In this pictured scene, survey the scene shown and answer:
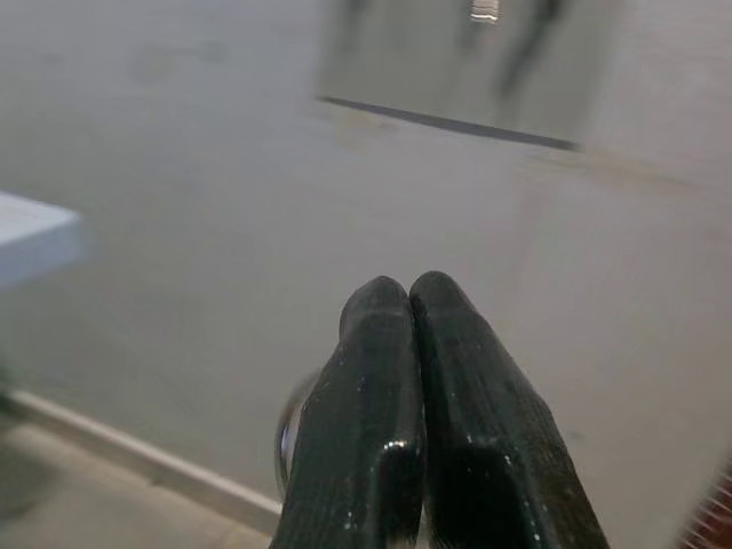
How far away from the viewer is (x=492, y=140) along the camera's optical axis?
539 mm

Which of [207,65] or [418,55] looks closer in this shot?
[418,55]

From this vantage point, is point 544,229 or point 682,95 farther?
point 544,229

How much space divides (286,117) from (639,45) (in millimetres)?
419

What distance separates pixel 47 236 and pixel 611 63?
613 mm

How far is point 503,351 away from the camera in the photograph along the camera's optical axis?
71mm

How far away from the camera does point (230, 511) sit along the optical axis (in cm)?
99.9

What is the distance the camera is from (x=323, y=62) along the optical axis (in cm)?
58.2

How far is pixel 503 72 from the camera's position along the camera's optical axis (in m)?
0.506

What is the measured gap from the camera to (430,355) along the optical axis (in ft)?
0.228

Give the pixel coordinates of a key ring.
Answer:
(288,430)

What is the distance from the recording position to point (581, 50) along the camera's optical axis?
473 millimetres

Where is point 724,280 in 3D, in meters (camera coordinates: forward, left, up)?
(0.508, -0.397, -0.007)

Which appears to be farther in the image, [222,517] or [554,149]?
[222,517]

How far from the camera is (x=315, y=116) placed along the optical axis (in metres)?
0.615

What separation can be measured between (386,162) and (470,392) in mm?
563

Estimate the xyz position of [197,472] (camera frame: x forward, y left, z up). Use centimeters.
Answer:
(100.4, 36.3, -43.2)

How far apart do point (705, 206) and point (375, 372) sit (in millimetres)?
563
